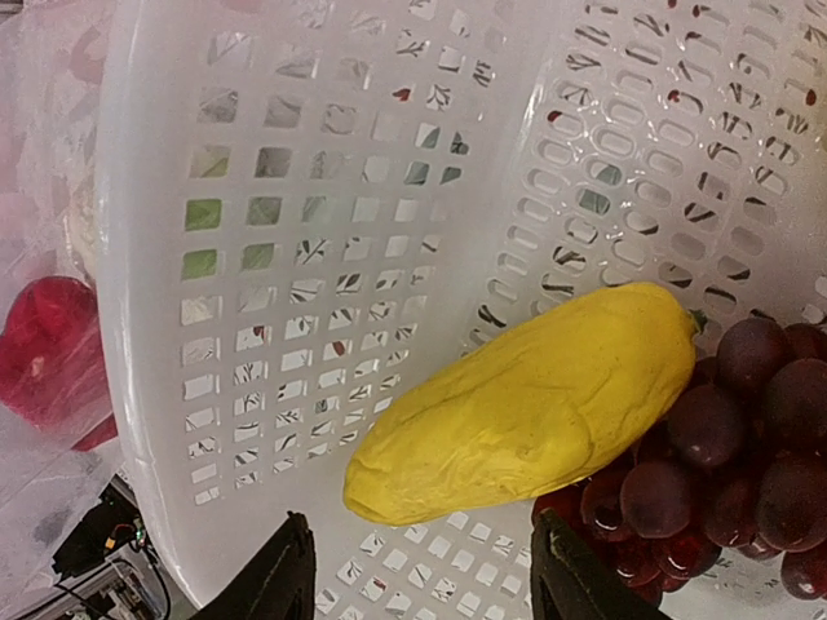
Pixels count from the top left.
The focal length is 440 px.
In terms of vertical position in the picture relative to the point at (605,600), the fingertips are further up.
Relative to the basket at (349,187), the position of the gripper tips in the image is lower.
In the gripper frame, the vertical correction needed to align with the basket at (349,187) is 0.070 meters up.
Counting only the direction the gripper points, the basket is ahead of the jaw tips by 0.037 meters.
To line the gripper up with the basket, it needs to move 0.016 meters to the left.
